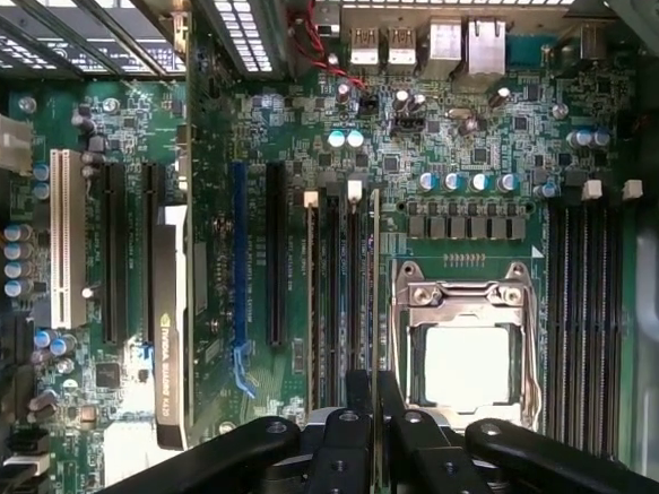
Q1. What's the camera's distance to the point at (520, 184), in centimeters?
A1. Approx. 22.7 centimeters.

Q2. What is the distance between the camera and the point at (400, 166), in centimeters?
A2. Approx. 22.6 centimeters.

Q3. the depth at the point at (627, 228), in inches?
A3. Approx. 8.9 inches.

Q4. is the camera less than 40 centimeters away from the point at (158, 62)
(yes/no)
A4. Yes.

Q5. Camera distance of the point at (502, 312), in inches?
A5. Approx. 8.8 inches.

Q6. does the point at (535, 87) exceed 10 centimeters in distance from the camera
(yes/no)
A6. Yes.

